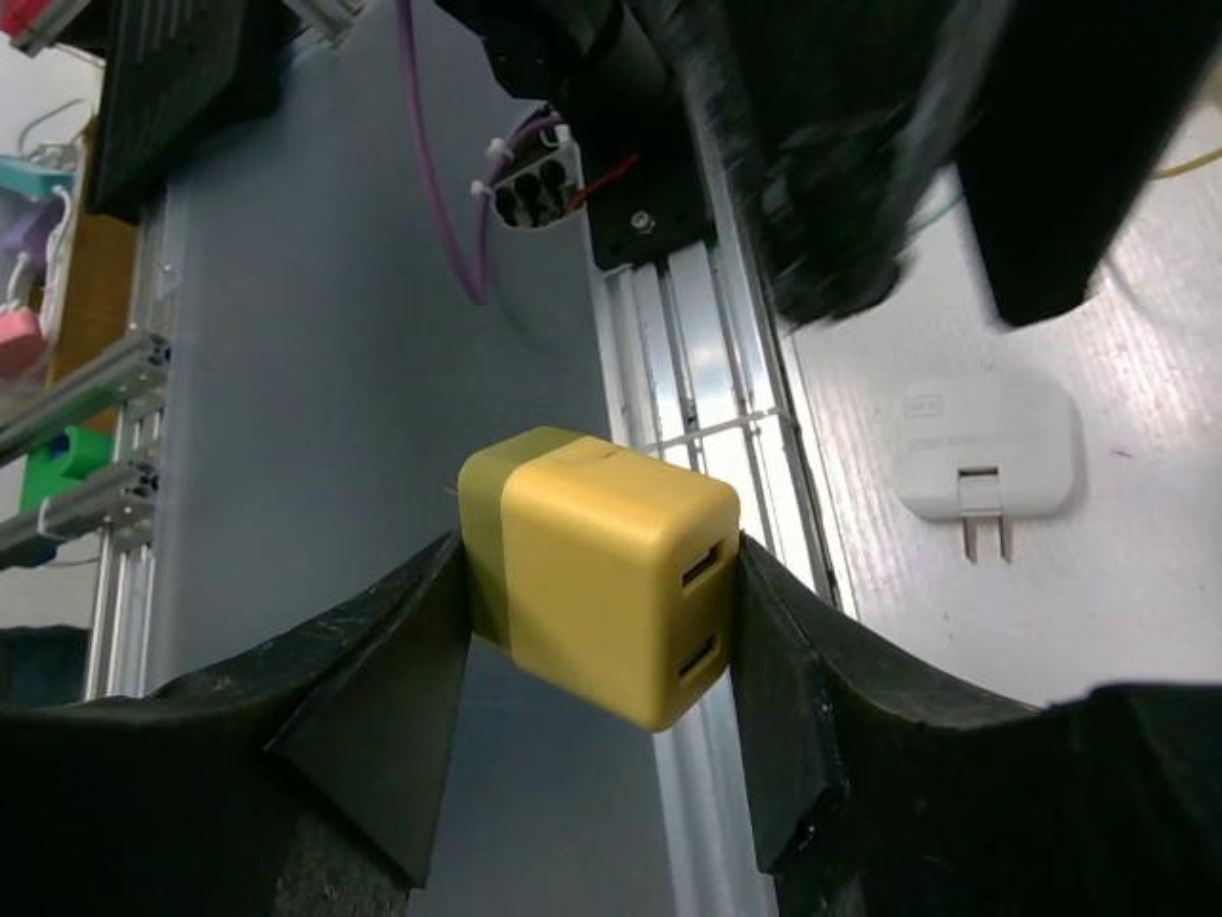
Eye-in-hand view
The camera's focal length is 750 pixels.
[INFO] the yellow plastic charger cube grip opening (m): 0.049
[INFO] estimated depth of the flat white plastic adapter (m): 0.290
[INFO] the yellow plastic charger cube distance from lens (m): 0.111
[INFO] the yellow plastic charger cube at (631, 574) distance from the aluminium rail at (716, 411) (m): 0.264
